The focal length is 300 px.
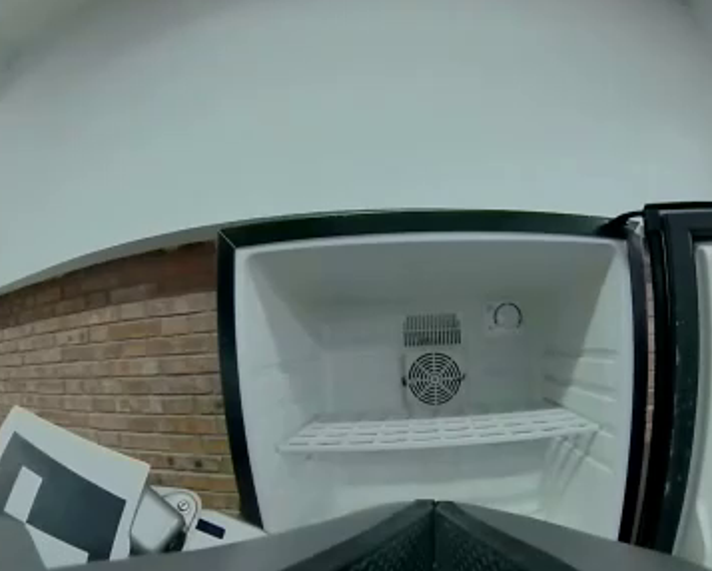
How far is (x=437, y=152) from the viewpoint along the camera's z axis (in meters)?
0.730

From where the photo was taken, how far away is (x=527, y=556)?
0.143 ft

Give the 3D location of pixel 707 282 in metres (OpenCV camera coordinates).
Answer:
(0.275, -0.021, 0.141)

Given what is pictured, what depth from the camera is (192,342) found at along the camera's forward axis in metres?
0.891

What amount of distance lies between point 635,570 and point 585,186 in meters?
0.907

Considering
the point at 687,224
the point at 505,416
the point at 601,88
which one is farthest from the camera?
the point at 601,88

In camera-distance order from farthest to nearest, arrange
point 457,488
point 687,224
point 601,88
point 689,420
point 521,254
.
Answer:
1. point 601,88
2. point 457,488
3. point 521,254
4. point 687,224
5. point 689,420

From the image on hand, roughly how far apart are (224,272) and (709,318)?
43.6cm

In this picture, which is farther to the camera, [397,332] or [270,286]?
[397,332]

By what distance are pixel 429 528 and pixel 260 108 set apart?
0.993 metres

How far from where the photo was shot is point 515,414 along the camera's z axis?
32.8 cm

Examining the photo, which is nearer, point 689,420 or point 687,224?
point 689,420

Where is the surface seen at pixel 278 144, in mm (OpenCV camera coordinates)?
(-210, -364, 800)

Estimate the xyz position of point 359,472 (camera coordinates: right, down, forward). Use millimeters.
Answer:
(-7, 303, 442)

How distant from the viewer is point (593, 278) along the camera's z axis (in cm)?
26.3

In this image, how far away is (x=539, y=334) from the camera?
16.03 inches

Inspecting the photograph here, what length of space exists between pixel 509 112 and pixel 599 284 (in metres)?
0.687

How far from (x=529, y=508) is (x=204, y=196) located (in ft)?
3.342

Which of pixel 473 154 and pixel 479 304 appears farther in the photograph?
pixel 473 154

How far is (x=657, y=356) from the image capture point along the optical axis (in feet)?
0.559

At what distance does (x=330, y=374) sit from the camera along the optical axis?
47.2 centimetres

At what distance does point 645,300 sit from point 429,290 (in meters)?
0.282

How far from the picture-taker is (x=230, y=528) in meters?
0.138
